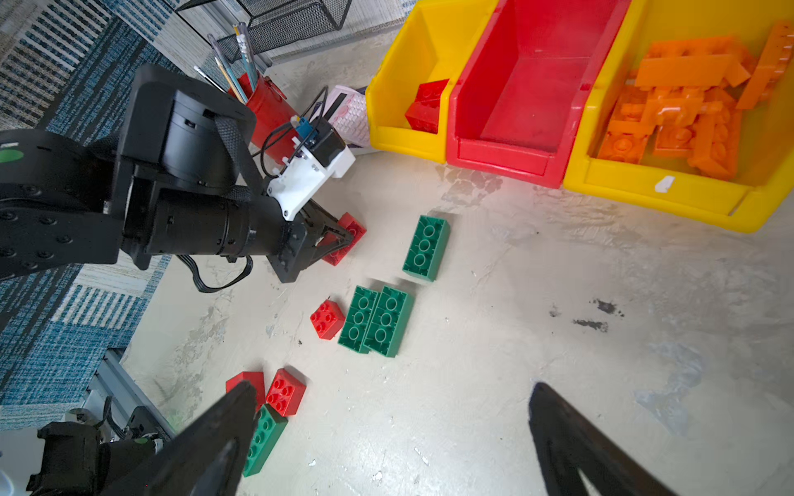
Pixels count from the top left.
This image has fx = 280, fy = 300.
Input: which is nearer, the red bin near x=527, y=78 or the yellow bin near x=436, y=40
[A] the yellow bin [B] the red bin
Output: B
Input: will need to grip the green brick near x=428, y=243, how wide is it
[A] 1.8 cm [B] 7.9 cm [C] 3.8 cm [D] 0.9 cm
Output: C
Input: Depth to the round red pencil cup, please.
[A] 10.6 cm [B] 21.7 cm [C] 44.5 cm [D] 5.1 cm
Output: C
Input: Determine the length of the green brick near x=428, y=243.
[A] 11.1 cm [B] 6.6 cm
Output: B
